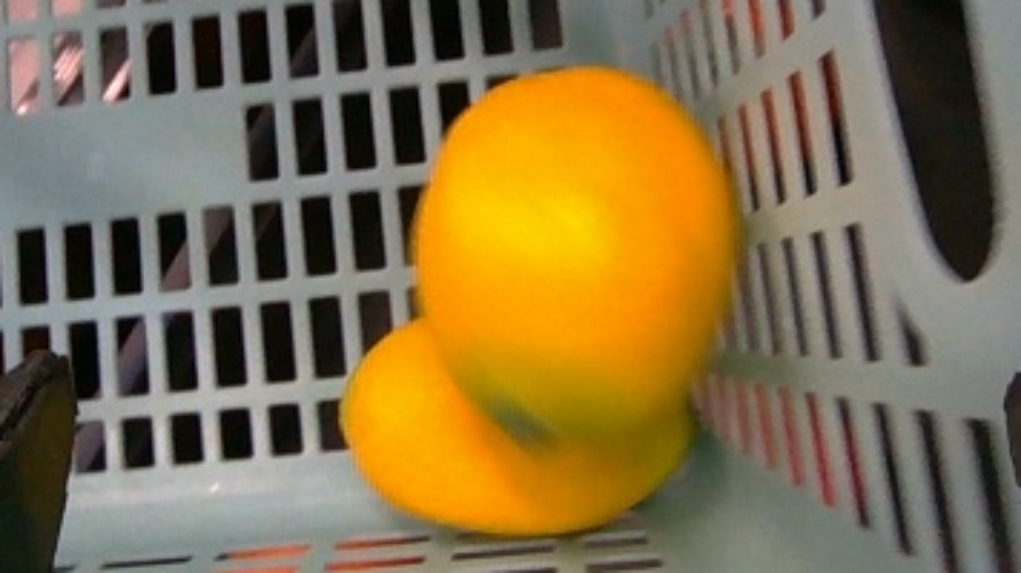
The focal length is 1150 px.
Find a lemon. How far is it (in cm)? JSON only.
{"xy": [434, 456], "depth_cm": 27.5}
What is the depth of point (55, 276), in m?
0.328
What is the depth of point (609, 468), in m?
0.268
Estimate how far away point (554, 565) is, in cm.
26.3
